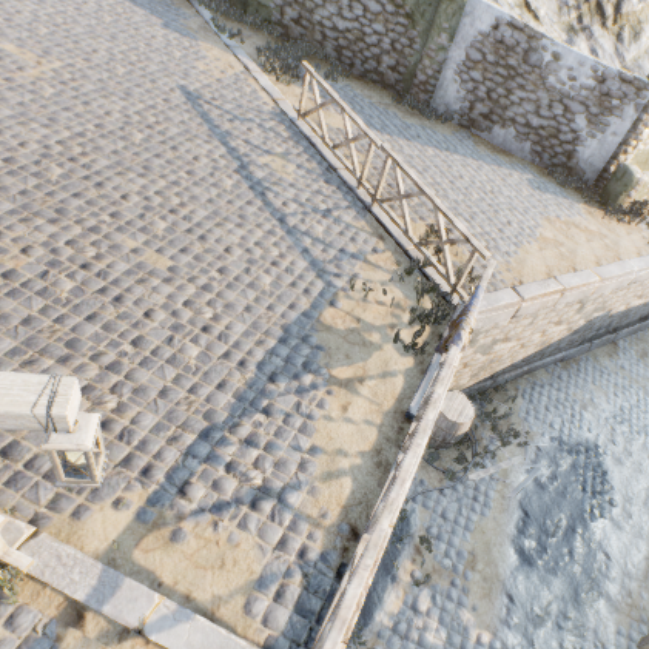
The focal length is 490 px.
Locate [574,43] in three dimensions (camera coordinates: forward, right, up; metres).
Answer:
(17.26, 8.62, 9.49)

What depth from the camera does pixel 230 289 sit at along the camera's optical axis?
8178 mm

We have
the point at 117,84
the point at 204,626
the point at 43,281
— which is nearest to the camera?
the point at 204,626

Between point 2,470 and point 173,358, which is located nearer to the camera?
point 2,470

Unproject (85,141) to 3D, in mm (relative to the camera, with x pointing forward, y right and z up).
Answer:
(10135, -4290, 3261)

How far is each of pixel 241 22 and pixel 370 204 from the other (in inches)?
367

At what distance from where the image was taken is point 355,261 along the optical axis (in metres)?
9.49

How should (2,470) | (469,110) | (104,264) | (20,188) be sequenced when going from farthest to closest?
1. (469,110)
2. (20,188)
3. (104,264)
4. (2,470)

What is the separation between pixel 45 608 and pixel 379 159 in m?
11.2

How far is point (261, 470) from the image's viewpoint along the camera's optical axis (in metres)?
5.99

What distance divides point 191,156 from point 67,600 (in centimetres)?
840

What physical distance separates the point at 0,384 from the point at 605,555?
1141 cm

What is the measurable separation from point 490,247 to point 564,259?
2.06 meters

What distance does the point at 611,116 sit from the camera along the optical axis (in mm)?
13632

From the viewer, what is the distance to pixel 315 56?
54.1ft

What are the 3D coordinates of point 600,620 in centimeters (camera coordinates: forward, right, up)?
(859, 547, -588)

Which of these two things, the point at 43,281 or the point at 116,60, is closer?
the point at 43,281

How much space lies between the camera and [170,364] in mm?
6863

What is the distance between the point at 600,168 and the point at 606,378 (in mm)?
6225

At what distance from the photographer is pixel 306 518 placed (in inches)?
222

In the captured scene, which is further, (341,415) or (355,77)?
(355,77)

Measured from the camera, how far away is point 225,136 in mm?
11582

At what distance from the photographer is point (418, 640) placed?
779cm
